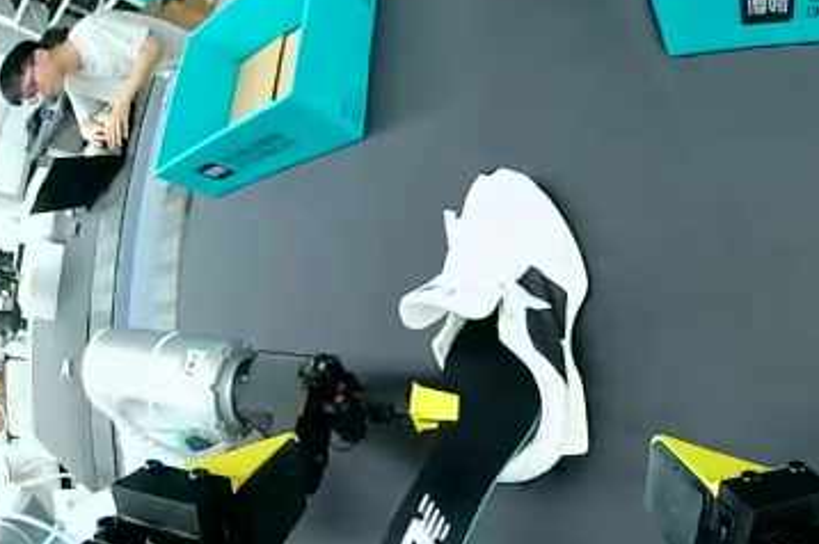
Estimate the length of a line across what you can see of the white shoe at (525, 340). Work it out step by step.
Actual size: about 24.8 cm
Endpoints: (448, 211), (587, 442)
Size in pixels = sqrt((587 - 448)^2 + (442 - 211)^2) = 270 px
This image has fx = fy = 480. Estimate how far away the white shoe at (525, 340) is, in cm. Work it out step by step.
Distance = focal length * actual size / size in pixels = 480 * 24.8 / 270 = 44.1 cm
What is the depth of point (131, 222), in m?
1.082
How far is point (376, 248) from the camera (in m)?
0.579
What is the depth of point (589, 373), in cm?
43.6
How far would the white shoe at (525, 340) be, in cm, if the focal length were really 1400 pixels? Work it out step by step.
Distance = focal length * actual size / size in pixels = 1400 * 24.8 / 270 = 128.6 cm
